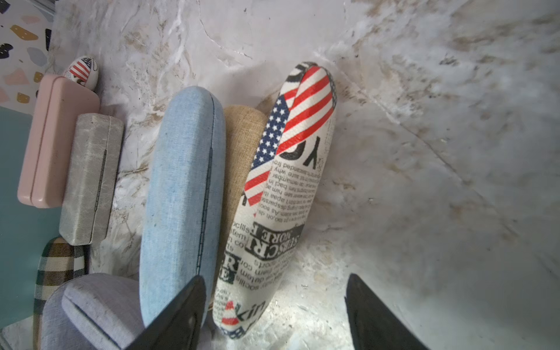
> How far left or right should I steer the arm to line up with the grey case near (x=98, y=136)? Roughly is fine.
23 centimetres left
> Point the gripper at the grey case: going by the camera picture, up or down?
up
